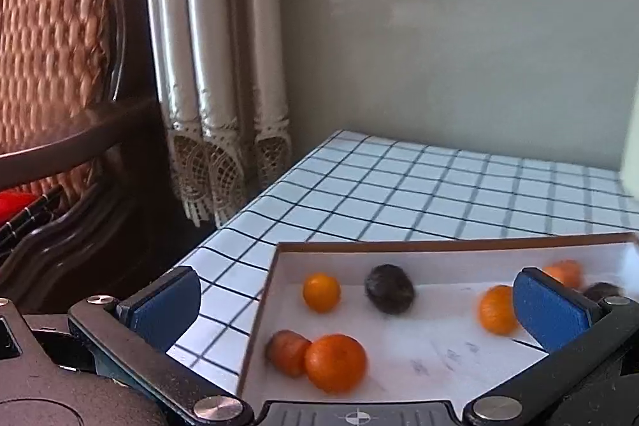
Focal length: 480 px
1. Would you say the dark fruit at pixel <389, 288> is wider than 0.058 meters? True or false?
False
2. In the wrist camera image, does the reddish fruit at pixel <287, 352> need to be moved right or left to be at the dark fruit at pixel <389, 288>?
Right
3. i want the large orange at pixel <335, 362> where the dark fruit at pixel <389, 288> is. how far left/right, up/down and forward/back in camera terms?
0.040 meters right, then 0.029 meters up, then 0.077 meters forward
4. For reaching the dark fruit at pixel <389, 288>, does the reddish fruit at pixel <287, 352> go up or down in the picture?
Up
